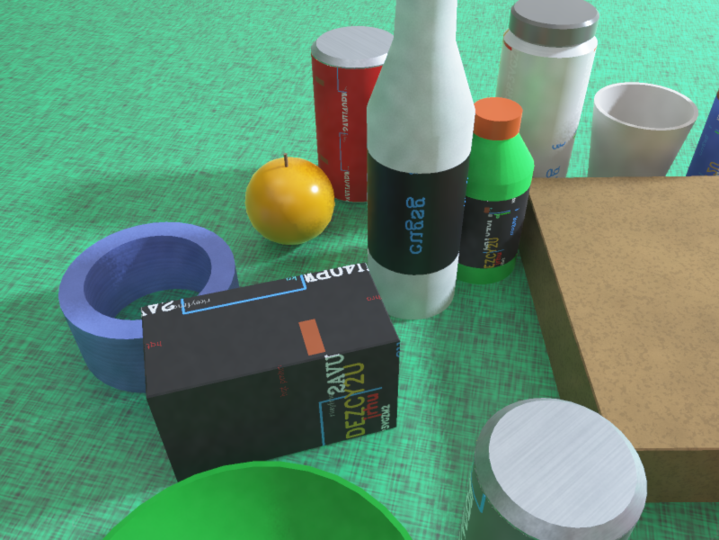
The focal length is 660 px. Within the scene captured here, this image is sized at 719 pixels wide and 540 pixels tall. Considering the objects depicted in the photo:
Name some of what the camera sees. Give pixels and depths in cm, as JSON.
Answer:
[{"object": "jar", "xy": [548, 76], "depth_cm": 44.0}, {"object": "box", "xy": [270, 368], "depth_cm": 31.2}, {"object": "cup", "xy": [634, 142], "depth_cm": 47.0}, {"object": "bottle", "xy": [494, 193], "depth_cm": 40.9}]

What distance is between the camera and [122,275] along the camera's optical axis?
436 millimetres

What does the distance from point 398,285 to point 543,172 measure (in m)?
0.157

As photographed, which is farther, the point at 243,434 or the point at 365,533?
the point at 243,434

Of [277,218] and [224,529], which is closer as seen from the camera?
[224,529]

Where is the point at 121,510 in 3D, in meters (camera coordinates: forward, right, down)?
(0.339, -0.122, 0.124)

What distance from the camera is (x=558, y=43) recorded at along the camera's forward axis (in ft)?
1.402

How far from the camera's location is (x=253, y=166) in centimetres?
57.5

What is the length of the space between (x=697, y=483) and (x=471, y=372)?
0.133 m

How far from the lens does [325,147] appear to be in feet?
1.658

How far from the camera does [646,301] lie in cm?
37.7

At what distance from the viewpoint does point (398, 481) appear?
13.76 inches

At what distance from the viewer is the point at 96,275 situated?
414 mm

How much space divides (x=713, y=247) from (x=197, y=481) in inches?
13.16

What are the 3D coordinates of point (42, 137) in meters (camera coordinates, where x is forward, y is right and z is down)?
(0.618, -0.297, -0.124)

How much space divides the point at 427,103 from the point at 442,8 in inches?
1.81

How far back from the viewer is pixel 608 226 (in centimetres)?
42.8

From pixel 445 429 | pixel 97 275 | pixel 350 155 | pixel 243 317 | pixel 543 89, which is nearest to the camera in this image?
pixel 243 317
